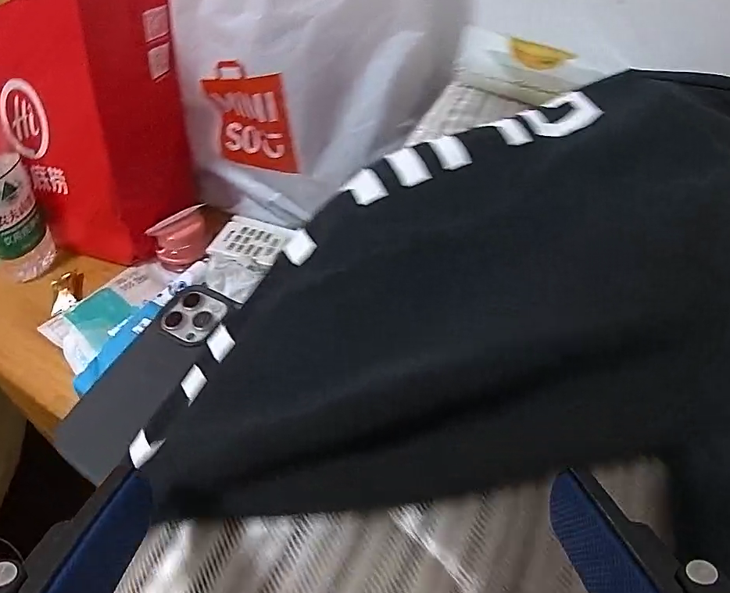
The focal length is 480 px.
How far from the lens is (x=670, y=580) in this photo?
2.37 inches

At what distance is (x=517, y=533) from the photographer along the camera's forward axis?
0.419 feet

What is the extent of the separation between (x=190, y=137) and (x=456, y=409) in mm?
394

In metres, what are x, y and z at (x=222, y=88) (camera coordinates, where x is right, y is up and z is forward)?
(-0.116, 0.173, 0.361)

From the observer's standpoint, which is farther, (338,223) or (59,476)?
(59,476)

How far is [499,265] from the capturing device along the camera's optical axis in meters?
0.180

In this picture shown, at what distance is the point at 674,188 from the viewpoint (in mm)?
206

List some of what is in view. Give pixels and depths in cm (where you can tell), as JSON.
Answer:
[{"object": "red paper bag", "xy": [80, 119], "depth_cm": 32.5}, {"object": "clear water bottle", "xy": [5, 198]}, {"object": "wooden nightstand", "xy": [9, 338], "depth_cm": 36.1}, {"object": "dark phone", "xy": [158, 369], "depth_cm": 27.2}, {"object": "white plastic bag", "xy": [298, 49], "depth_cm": 32.5}]

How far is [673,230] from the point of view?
0.600ft

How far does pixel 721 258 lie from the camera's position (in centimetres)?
17.6

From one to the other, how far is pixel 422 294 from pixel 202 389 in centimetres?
8.6

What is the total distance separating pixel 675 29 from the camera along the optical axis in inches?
12.18

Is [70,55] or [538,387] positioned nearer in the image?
[538,387]

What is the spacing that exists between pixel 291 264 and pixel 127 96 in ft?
0.858

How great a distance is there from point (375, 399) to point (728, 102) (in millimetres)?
368

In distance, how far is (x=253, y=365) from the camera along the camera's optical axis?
0.163 meters

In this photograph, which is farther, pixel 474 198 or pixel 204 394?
pixel 474 198

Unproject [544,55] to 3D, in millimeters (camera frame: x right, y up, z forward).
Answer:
(135, 185, 316)
